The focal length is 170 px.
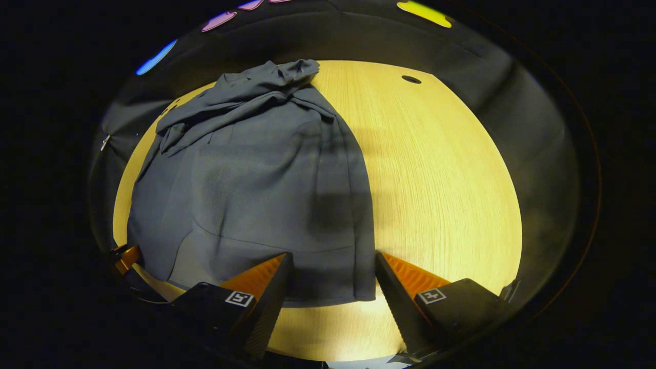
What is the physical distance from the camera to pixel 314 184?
166 mm

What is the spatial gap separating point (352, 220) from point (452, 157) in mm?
188

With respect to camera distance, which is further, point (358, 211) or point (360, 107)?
point (360, 107)

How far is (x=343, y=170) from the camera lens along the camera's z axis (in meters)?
0.177

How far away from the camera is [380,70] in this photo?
31.7 centimetres

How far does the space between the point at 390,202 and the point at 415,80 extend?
0.412 meters

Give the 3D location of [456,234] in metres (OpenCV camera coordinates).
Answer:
(0.150, 0.061, 0.143)

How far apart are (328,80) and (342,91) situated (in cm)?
7.3

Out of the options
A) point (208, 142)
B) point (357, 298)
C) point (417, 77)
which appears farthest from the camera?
point (417, 77)

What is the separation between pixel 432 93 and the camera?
274 millimetres

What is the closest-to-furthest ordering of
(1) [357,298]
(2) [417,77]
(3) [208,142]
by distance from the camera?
(1) [357,298]
(3) [208,142]
(2) [417,77]

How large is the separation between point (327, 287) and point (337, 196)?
100 mm

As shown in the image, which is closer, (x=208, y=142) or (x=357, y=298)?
(x=357, y=298)

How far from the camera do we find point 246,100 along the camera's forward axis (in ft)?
0.713

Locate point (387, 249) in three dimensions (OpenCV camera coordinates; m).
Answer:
(0.057, 0.067, 0.144)

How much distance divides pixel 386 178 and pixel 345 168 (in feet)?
0.158

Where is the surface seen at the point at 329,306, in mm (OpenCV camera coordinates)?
(0, 125, 117)

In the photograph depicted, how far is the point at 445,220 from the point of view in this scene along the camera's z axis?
152 millimetres

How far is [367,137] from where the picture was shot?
0.205m

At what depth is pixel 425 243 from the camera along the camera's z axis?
0.143 metres

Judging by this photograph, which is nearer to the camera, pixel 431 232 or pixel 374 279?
pixel 374 279

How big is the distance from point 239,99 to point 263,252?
0.274m

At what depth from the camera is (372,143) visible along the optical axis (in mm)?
200
